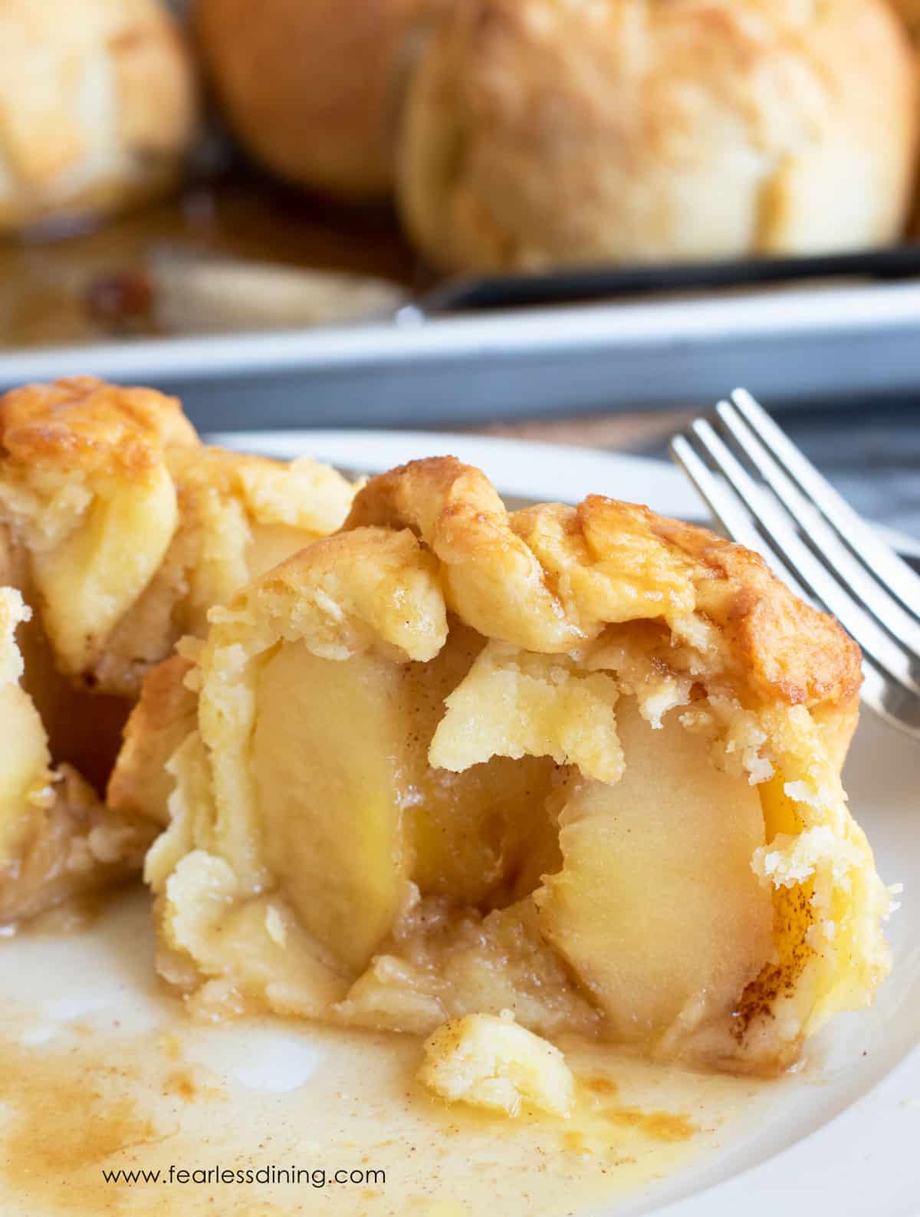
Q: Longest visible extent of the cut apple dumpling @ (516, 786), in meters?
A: 0.08 m
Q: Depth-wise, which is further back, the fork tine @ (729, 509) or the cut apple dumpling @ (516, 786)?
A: the fork tine
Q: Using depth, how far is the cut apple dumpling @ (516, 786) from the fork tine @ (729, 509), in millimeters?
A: 61 mm
